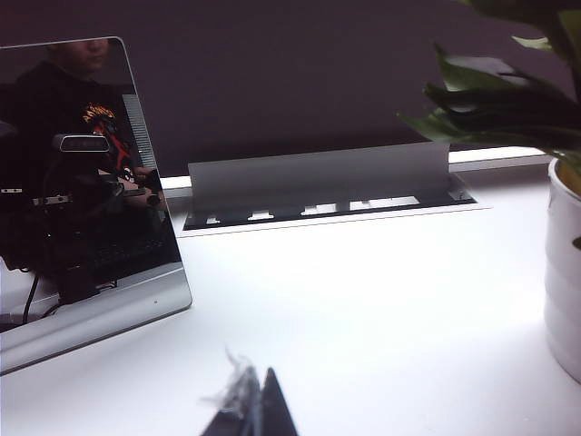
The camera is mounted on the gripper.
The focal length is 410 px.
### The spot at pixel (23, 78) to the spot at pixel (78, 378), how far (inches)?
8.8 in

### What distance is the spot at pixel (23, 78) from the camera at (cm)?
29.4 cm

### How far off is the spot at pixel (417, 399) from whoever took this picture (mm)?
277 mm

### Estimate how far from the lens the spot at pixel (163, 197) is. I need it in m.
0.357 m

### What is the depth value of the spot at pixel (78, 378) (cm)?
31.5 cm

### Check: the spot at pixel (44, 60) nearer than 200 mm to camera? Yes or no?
no

